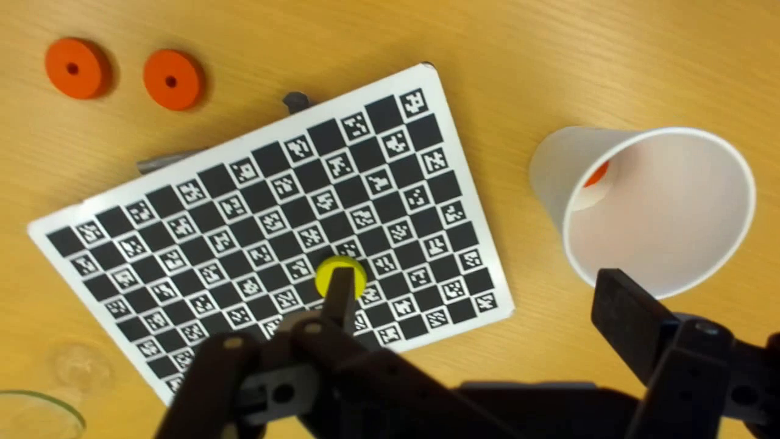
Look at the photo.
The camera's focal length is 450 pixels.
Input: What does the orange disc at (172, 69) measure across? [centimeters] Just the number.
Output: 3.7
